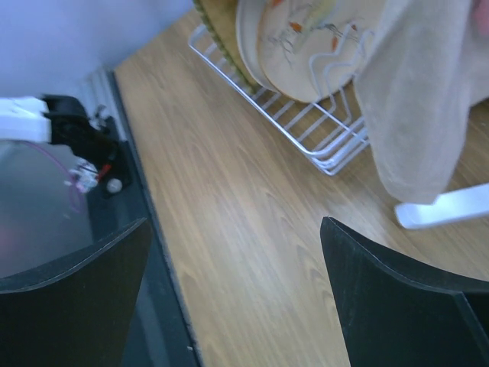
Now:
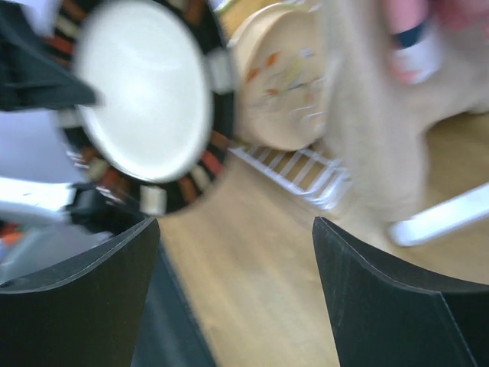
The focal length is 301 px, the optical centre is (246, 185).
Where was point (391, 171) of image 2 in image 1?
[432, 147]
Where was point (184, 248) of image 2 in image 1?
[167, 189]
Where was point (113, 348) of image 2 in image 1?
on the gripper
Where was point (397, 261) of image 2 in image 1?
on the gripper
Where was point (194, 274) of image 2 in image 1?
[175, 218]
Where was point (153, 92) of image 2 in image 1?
out of view
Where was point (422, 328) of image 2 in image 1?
on the gripper
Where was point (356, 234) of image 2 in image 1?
[355, 206]
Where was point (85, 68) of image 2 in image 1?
out of view
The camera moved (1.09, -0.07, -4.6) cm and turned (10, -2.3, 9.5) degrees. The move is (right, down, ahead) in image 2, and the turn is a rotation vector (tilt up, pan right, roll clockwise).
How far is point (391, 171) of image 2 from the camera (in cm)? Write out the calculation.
Same point in image 1: (432, 147)
Lens distortion: small
With the camera's turn undone = (432, 147) rotated by (-10, 2.3, -9.5) degrees = (441, 168)
Disparity in x = 441 − 391 = 50 px
Pixels from centre = 441 − 246 = 195 px
Depth = (focal length × move right − pixels from centre × move ahead) / disparity = (301 × 1.09 − 195 × (-4.6)) / 50 = (328.09 − (-897)) / 50 = 1225.09 / 50 = 24.5 cm
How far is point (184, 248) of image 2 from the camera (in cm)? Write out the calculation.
Same point in image 1: (167, 189)
Lens distortion: small
With the camera's turn undone = (167, 189) rotated by (-10, 2.3, -9.5) degrees = (184, 254)
Disparity in y = 254 − 248 = 6 px, too small to triangulate
Estimated depth ≈ 56.9 cm
